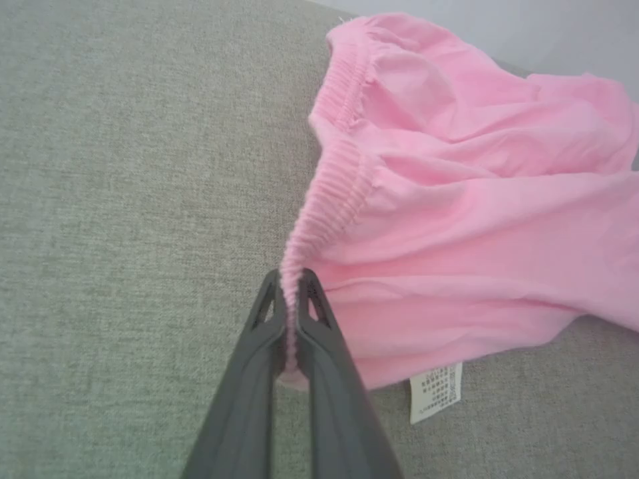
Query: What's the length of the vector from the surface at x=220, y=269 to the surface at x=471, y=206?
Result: It's about 4.7 in.
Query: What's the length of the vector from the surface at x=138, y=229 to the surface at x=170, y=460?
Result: It's about 3.5 in.
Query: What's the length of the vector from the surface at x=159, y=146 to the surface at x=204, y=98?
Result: It's about 1.8 in.
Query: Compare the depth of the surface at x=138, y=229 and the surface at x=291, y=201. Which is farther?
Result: The surface at x=291, y=201 is deeper.
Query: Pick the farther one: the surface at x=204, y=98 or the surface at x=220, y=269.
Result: It would be the surface at x=204, y=98.
